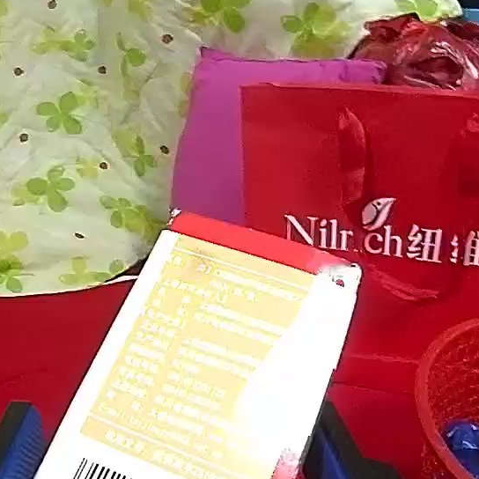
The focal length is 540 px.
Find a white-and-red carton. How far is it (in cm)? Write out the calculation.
Position in the image: (195, 418)
Edge pixels: (92, 362), (303, 454)
Apparent size = sqrt((303 - 92)^2 + (454 - 362)^2) = 230 px
Real size ≈ 4.6 cm
Distance from the camera = focal length * real size / apparent size = 540 * 4.6 / 230 = 10.8 cm
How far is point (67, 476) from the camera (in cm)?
9.7
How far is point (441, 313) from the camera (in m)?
0.53
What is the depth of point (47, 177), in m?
1.12
